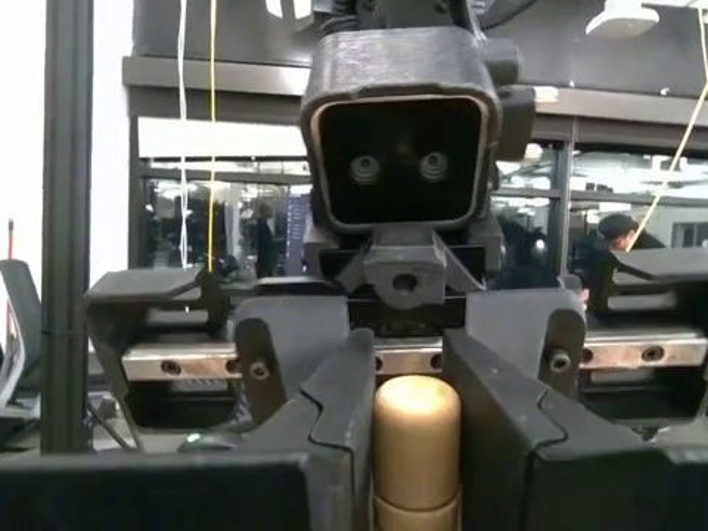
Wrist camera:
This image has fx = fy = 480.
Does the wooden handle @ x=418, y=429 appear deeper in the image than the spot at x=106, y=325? No.
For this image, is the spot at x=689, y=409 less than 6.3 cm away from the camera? No.
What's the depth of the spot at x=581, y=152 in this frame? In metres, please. Looks like 3.074 m.
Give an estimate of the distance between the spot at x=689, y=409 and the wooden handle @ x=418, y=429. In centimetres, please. Approximately 11.1 cm.
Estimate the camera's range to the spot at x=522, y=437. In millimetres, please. Maybe 61 mm.
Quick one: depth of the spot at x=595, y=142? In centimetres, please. Roughly 304.7 cm from the viewpoint.
